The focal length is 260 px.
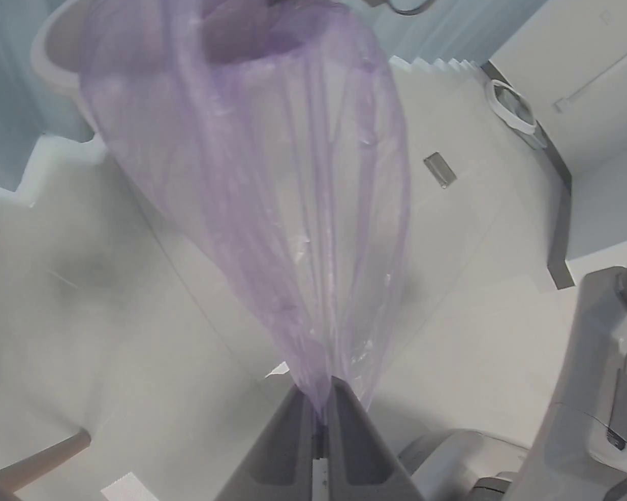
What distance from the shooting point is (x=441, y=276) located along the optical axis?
651 millimetres

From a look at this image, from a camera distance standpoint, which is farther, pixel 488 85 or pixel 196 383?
pixel 488 85

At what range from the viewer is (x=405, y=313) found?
1.876 ft

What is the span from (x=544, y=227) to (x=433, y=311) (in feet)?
3.033

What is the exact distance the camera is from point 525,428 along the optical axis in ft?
2.031

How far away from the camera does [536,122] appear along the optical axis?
129.1 cm

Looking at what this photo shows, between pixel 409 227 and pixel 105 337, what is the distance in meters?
0.696

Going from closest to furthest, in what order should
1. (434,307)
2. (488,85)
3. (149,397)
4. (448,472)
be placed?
(448,472) < (149,397) < (434,307) < (488,85)

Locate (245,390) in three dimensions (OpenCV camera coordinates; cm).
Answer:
(-11.6, 23.8, 41.2)

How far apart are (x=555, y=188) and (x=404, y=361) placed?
5.223 feet

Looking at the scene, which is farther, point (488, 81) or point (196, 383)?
point (488, 81)

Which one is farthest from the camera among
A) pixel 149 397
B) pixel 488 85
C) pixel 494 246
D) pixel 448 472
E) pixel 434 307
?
pixel 488 85

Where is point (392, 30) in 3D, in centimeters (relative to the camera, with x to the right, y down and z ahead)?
(25.4, -71.7, 67.9)

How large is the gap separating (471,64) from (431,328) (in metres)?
1.645

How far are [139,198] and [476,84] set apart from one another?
174.3cm

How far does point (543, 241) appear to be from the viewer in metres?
0.953

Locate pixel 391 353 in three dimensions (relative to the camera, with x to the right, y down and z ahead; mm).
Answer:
(166, 221, 532)

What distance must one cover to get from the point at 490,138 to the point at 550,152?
815mm

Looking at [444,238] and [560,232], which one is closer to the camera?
[444,238]

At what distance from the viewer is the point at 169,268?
0.426m

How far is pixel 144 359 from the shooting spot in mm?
370

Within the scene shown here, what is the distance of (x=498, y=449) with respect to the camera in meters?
0.300

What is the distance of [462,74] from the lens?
1180 millimetres
